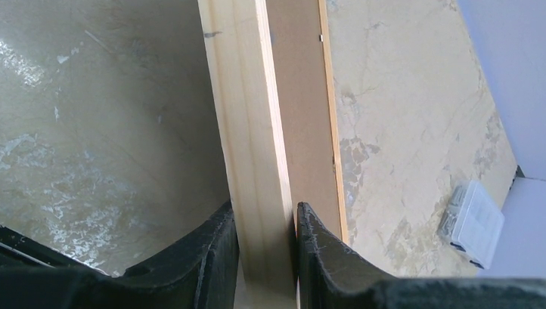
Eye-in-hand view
Q1. how much farther is the point at [501, 100] compared to the point at [103, 242]
Measure in inches.
A1. roughly 17.8 in

Q2. Any idea how far the point at [501, 100] is from the point at [224, 75] in inches?
A2. roughly 34.3 in

Q3. What is the depth value of the point at [224, 75] in inches?
A3. roughly 3.9 in

Q4. checking depth order, the point at [437, 254] or the point at [390, 244] nearer the camera?
A4. the point at [390, 244]

